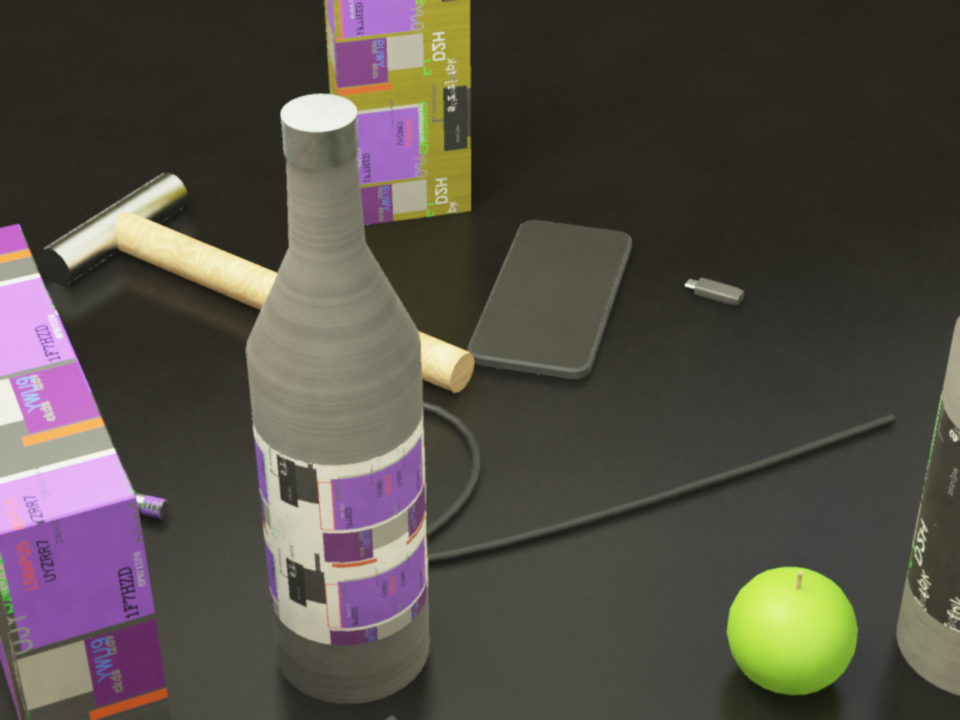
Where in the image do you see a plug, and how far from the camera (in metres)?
(716, 291), 1.129 metres

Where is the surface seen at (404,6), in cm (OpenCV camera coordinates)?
(-4.7, -21.8, 111.5)

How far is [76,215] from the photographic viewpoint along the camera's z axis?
121.4 centimetres

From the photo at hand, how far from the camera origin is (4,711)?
2.835 ft

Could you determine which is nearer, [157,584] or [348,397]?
[348,397]

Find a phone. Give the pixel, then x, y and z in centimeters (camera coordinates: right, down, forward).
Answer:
[551, 300], at (4.4, -3.7, 112.0)

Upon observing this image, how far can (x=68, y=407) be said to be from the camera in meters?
0.744

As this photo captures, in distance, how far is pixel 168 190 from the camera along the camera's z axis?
3.922 feet

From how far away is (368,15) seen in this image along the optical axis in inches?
43.80

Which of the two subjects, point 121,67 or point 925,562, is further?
point 121,67

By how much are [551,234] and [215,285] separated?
0.724ft

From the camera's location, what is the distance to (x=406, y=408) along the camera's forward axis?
78.0cm

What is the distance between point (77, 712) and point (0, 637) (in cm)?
8.8

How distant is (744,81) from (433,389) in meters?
0.439

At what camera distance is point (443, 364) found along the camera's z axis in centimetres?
104.6

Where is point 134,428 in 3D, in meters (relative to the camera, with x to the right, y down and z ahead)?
(-0.198, 0.039, 1.034)

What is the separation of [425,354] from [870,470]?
26.1 centimetres

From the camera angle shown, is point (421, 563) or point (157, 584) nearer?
point (421, 563)

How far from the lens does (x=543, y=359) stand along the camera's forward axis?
1.072 metres
